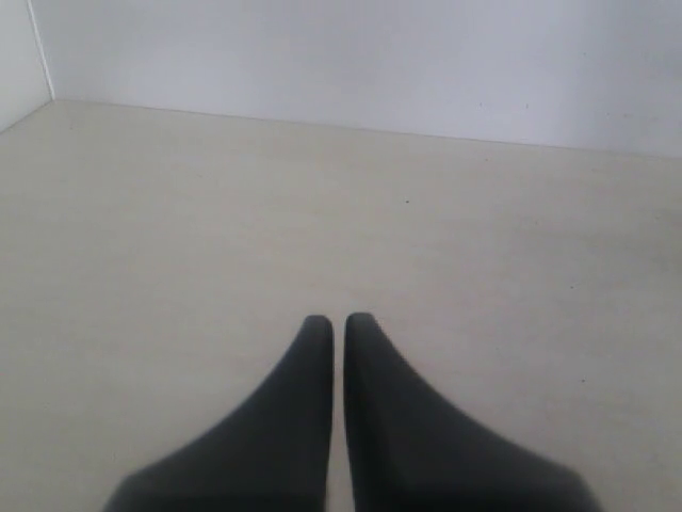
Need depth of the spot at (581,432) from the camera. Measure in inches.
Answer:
12.6
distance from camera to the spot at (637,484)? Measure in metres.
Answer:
0.295
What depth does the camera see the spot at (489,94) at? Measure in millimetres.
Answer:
614
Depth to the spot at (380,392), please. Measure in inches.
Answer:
3.2
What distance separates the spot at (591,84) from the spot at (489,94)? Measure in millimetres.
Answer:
110
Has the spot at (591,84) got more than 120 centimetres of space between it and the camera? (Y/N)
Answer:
N.
